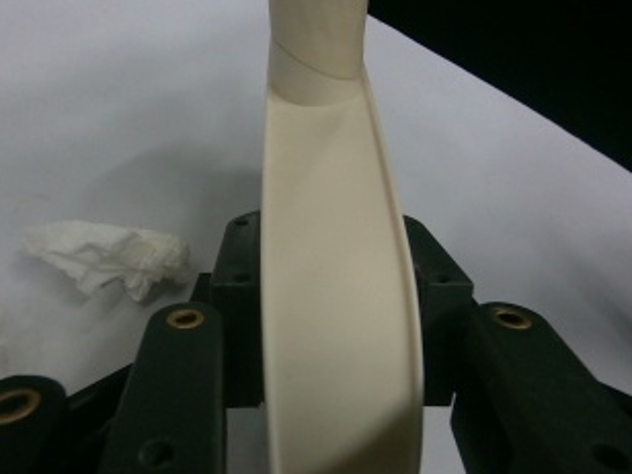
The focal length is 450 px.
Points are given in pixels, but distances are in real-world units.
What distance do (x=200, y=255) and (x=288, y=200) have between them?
96 mm

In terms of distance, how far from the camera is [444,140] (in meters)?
0.29

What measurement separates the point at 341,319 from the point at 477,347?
22 mm

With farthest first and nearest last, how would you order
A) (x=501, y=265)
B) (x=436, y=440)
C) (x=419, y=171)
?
(x=419, y=171), (x=501, y=265), (x=436, y=440)

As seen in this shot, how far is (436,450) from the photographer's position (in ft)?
0.53

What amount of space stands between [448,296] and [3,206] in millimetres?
155

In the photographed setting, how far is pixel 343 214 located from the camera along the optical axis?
8.1cm

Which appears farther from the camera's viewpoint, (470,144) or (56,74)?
(470,144)

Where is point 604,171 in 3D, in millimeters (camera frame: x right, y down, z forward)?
(215, -49, 351)

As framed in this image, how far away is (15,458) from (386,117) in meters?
0.27

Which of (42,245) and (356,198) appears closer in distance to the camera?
(356,198)

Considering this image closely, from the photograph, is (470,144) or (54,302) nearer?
(54,302)

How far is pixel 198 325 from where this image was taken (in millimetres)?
71

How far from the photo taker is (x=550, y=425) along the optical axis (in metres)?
0.06

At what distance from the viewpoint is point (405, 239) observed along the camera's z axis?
80 millimetres

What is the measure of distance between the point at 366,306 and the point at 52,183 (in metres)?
0.15

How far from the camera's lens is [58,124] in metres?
0.18

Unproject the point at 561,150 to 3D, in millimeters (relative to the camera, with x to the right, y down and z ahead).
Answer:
(183, -65, 349)

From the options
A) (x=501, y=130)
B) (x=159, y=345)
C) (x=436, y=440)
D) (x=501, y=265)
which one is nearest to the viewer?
(x=159, y=345)

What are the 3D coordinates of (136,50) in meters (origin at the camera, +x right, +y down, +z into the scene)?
(-0.101, -0.105, 0.241)

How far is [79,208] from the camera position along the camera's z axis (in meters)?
0.16

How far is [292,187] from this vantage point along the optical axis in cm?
8.4

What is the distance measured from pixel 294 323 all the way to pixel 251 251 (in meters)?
0.02
